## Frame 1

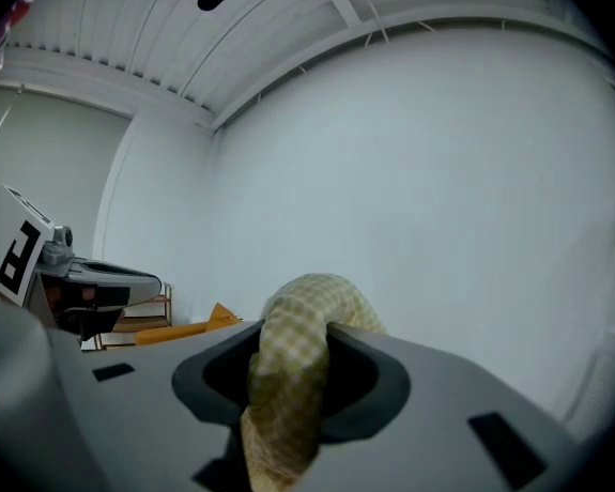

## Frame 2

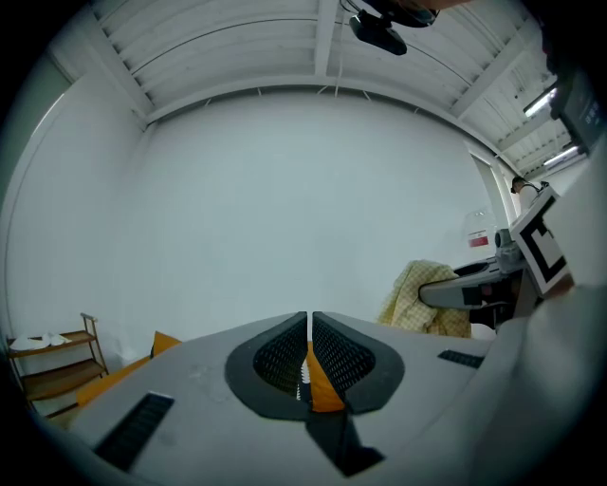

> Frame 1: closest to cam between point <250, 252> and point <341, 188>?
point <341, 188>
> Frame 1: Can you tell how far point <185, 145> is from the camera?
1.29 meters
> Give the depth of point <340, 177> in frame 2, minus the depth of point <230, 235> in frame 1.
-0.30 meters
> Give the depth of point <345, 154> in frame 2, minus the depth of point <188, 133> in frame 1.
-0.42 meters
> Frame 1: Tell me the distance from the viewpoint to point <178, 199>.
1.30 meters
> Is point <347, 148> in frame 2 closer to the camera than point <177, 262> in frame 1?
yes
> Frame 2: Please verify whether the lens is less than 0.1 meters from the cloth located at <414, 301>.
no
